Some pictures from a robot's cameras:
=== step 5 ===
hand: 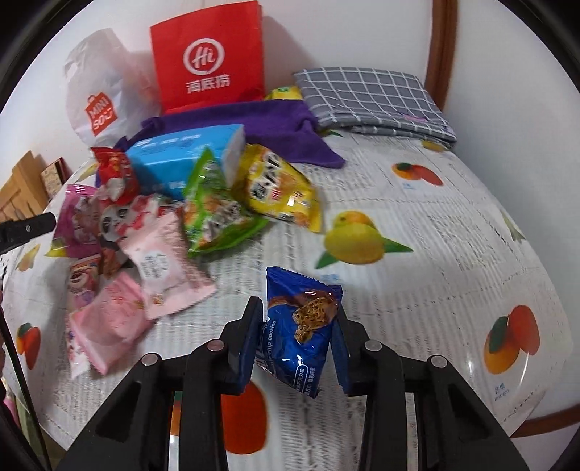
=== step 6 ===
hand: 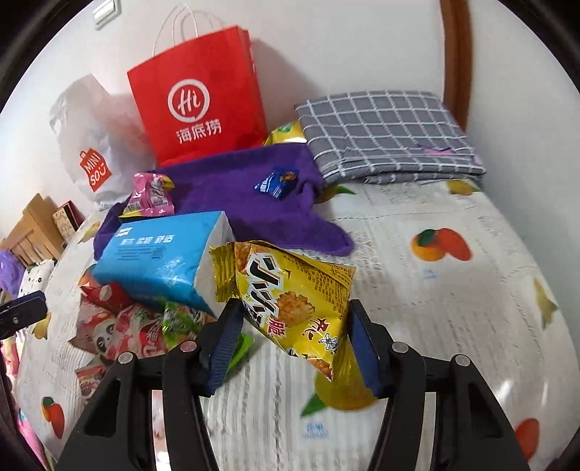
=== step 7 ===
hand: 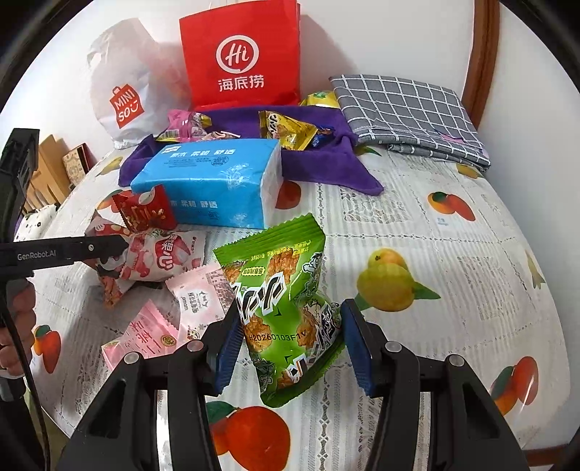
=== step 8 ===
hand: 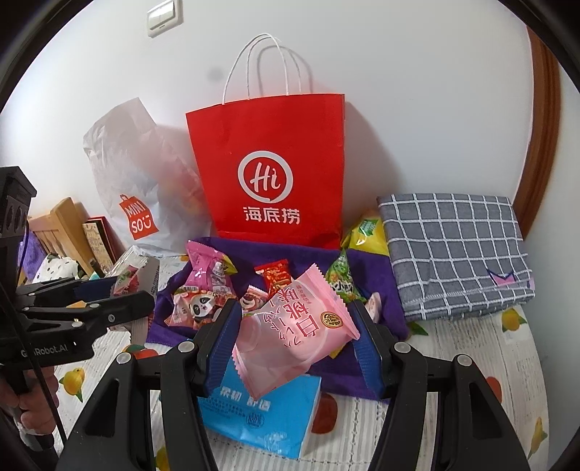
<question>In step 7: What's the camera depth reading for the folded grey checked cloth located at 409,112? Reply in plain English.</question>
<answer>359 millimeters.</answer>
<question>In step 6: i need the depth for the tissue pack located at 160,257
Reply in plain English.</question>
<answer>It's about 167 millimeters away.</answer>
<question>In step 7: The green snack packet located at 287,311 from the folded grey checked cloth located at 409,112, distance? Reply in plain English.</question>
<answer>About 477 millimeters.</answer>
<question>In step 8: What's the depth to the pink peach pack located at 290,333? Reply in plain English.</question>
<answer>Maybe 105 millimeters.</answer>
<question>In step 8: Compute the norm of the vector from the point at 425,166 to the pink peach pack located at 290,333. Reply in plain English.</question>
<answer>My estimate is 411 millimeters.</answer>
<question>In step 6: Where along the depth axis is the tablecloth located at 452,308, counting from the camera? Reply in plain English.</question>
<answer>Somewhere near 161 millimeters.</answer>
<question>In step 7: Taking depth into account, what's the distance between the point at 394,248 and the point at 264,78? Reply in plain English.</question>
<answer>381 millimeters</answer>
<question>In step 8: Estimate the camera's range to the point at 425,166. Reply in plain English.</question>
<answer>Its depth is about 359 millimeters.</answer>
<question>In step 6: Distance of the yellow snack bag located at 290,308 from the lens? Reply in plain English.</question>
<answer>The depth is 102 millimeters.</answer>
